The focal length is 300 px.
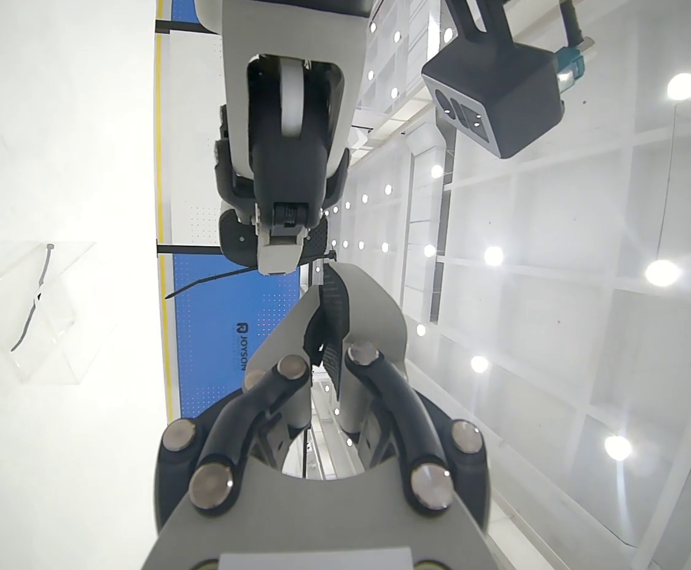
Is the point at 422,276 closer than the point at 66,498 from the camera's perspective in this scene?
No

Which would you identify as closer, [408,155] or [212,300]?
[212,300]

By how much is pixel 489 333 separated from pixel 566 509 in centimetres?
200.9

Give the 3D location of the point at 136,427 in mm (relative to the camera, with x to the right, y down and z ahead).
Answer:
(-341, 234, 482)

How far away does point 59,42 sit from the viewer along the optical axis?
0.762 ft

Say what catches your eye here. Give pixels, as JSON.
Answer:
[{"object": "clear sheet", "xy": [70, 322]}]

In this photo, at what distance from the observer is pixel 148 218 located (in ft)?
1.586

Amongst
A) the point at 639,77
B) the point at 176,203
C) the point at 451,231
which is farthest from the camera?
the point at 451,231

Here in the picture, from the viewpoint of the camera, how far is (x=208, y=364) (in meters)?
1.892

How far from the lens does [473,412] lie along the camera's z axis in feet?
14.599

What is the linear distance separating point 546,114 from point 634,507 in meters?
4.202

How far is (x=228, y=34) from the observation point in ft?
0.244

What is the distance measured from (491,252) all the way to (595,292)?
132.1cm

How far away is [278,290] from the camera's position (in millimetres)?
1760

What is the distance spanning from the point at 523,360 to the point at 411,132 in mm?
3951

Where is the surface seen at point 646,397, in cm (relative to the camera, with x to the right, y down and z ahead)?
(261.3, 98.9, 260.1)

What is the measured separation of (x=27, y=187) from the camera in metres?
0.224

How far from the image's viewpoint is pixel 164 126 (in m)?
1.571
